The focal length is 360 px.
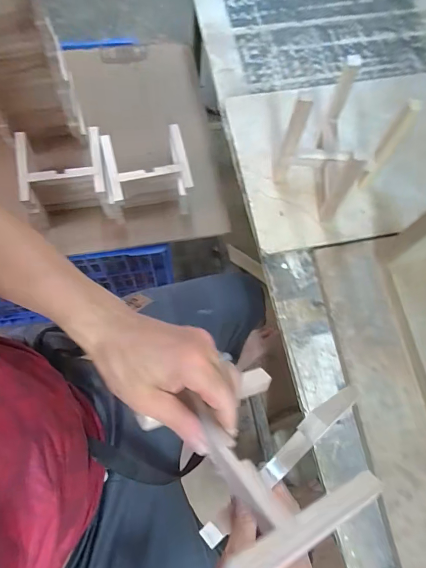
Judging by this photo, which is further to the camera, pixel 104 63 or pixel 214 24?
pixel 104 63

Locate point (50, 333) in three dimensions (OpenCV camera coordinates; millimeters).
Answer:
(-218, 68, 474)

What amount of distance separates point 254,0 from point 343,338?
0.663m

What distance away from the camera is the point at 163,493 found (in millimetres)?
457

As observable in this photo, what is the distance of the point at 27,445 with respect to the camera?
273 millimetres

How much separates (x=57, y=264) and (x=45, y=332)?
0.615ft

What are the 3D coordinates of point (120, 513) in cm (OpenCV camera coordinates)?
(-11.9, 29.7, 43.7)

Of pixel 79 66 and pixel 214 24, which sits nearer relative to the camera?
pixel 214 24

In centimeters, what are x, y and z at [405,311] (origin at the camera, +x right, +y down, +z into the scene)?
(27.7, 4.2, 51.8)

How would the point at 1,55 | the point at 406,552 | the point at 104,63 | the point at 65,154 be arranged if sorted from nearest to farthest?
the point at 406,552 → the point at 1,55 → the point at 65,154 → the point at 104,63

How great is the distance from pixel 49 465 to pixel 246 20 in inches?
31.34

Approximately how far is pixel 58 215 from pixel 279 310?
0.533m

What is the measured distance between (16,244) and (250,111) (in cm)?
47.3

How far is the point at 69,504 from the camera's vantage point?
0.313 metres

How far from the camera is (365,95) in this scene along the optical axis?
0.652 m

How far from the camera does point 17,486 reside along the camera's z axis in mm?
251

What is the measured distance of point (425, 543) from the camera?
426mm

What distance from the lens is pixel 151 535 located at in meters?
0.437

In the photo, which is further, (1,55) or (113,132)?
(113,132)

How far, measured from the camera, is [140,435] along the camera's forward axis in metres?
0.473

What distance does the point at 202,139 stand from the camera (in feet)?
3.606

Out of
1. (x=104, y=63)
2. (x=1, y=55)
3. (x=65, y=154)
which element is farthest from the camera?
(x=104, y=63)

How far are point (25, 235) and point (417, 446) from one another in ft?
1.773
